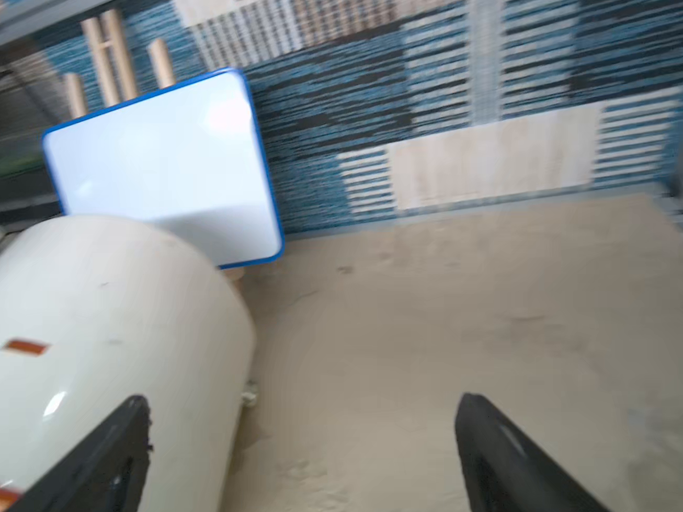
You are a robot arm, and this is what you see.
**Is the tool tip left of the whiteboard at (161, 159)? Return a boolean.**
false

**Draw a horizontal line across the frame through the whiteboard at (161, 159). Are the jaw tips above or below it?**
below

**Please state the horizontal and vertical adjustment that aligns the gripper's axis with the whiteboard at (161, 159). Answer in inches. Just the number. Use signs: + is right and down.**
-7.1, 1.9

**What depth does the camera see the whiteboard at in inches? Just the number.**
17.2

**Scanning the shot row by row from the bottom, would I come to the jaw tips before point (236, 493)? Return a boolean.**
false

